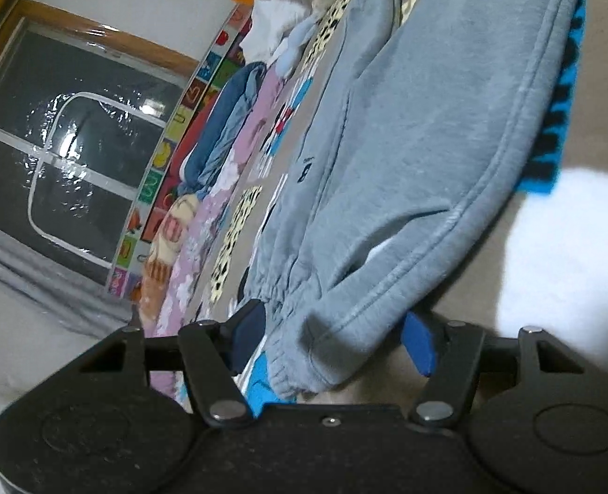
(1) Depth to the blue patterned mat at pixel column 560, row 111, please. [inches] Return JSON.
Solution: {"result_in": 3.7}
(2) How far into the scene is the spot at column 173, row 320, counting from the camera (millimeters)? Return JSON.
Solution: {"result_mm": 1233}
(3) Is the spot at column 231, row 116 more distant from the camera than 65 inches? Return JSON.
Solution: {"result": false}
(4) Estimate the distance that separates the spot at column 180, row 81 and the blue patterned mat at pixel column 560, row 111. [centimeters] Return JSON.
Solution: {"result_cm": 189.2}
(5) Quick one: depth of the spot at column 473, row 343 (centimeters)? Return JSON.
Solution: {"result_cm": 8.4}
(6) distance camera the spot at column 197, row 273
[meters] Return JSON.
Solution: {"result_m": 1.201}
